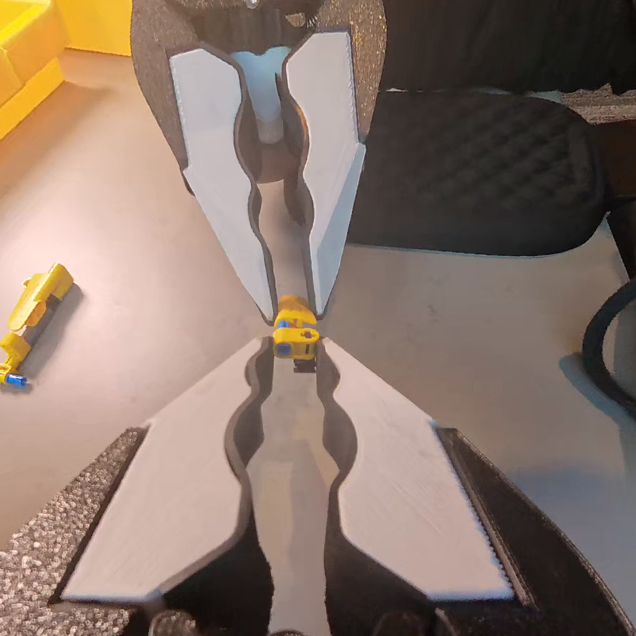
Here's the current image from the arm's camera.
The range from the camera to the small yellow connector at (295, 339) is 14.4 cm.
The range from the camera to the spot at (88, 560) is 6.1 cm.
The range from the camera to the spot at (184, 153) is 17.1 cm.
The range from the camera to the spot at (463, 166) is 27.2 cm.
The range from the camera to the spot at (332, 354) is 12.4 cm.
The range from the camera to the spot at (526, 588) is 6.1 cm.
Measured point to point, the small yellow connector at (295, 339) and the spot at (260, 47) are 12.3 cm apart.
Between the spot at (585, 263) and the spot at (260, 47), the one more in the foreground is the spot at (260, 47).
